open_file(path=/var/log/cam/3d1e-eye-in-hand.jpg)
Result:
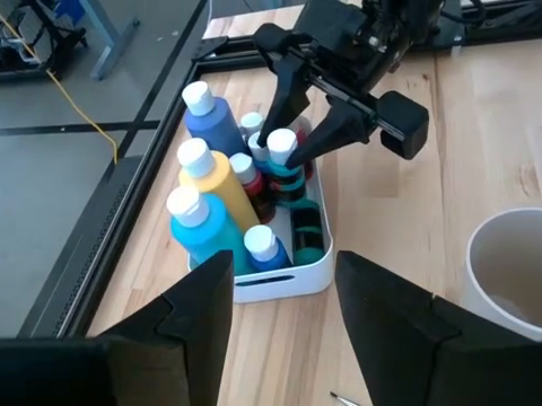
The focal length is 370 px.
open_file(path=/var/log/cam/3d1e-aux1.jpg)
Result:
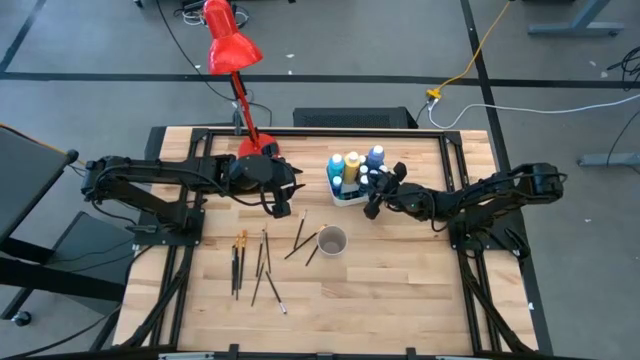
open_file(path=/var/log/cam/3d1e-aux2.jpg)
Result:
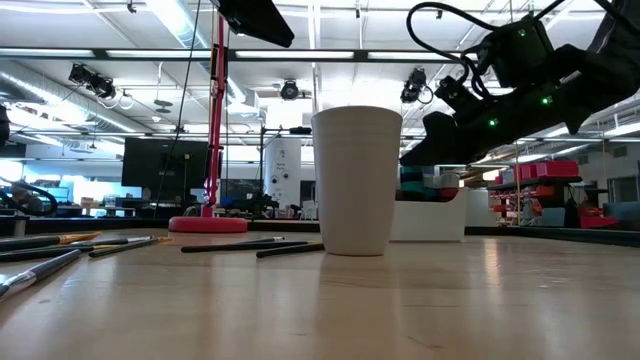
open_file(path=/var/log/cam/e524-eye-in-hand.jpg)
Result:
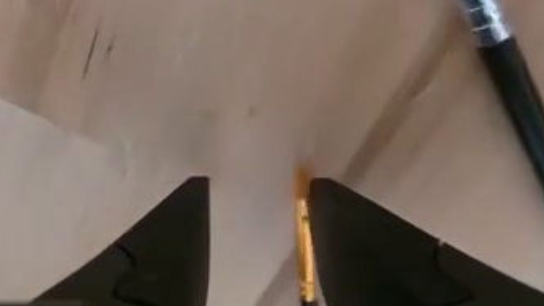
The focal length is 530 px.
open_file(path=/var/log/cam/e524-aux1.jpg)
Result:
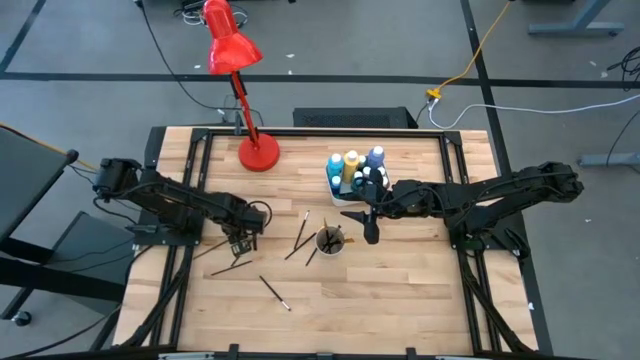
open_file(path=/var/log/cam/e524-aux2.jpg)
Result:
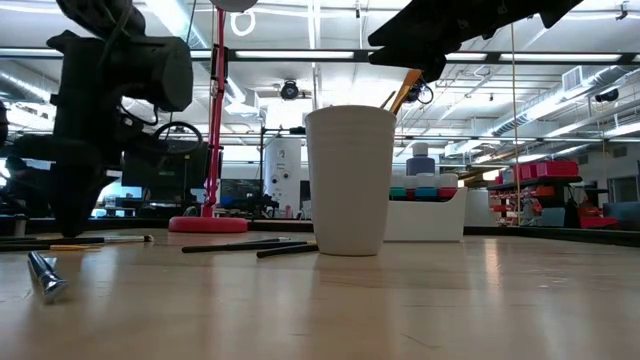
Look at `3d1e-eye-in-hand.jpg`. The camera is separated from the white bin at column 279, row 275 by 32.6 centimetres.
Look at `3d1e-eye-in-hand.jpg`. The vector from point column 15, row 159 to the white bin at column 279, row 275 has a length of 245.5 centimetres.
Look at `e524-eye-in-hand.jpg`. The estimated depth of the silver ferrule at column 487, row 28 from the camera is 9.9 centimetres.
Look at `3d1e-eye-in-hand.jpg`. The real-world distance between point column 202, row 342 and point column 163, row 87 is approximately 237.1 centimetres.
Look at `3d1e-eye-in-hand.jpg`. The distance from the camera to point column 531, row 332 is 21.8 centimetres.
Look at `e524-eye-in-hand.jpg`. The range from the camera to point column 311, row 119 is 10.8 centimetres.
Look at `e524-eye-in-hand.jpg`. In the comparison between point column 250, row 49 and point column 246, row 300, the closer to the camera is point column 250, row 49.
